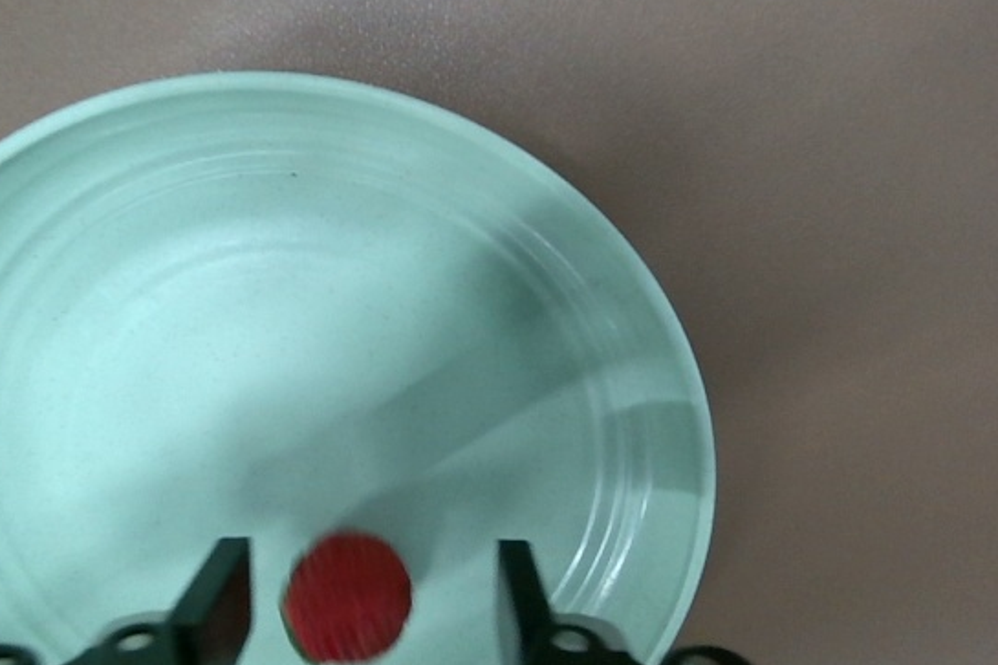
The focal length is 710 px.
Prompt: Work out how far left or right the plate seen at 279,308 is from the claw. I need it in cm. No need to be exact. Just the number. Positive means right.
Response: -2

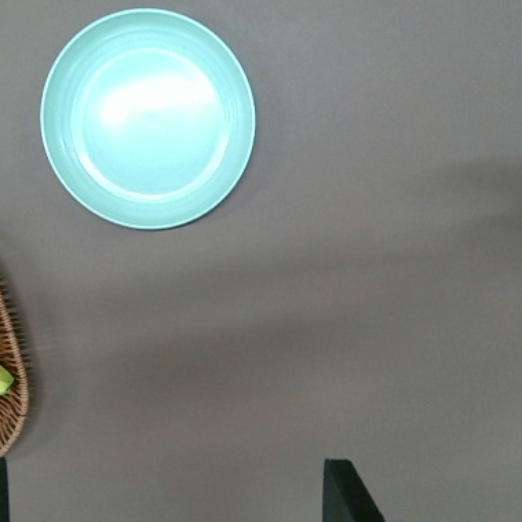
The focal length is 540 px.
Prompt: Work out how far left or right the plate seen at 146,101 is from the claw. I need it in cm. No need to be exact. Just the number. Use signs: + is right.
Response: -4

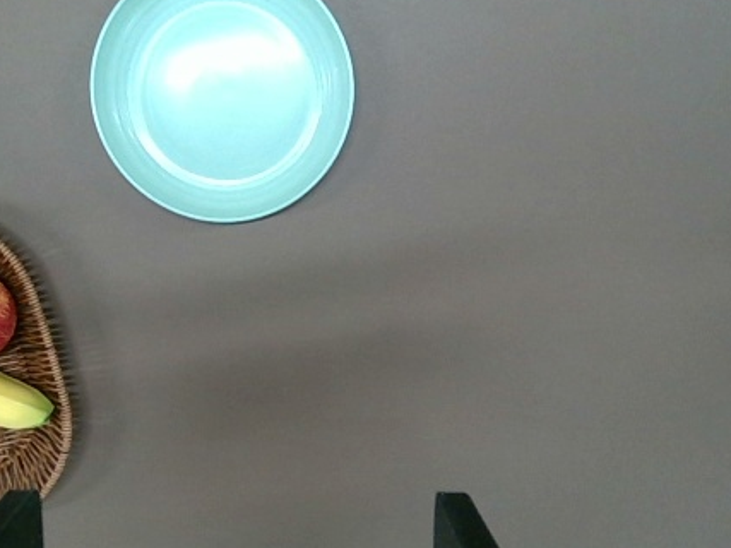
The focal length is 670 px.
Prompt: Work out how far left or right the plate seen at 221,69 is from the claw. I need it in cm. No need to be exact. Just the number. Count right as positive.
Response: -4

